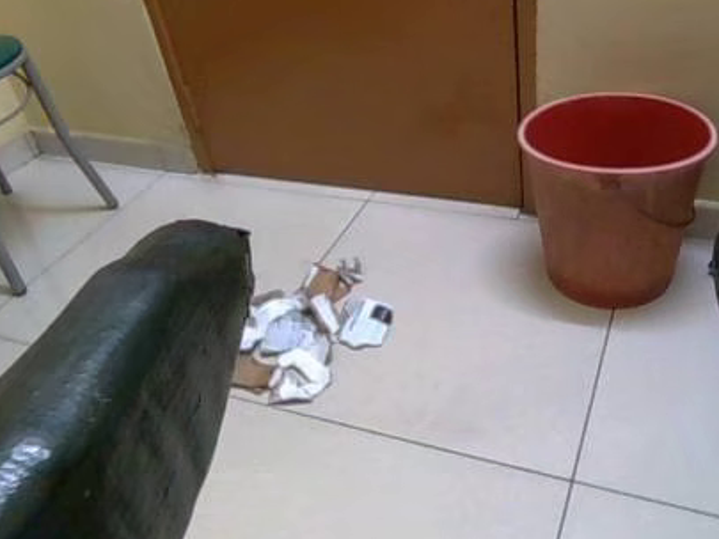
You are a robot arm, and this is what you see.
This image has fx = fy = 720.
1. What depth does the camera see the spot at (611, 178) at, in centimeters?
Roughly 100.1 cm.
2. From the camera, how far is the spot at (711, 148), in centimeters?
Roughly 101.3 cm.
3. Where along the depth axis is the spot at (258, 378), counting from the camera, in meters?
Roughly 1.185 m.
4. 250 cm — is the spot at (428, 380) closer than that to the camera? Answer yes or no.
Yes.
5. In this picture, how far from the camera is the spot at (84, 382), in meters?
Roughly 0.066 m.
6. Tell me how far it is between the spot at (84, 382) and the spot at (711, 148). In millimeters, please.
Roughly 1107 mm.
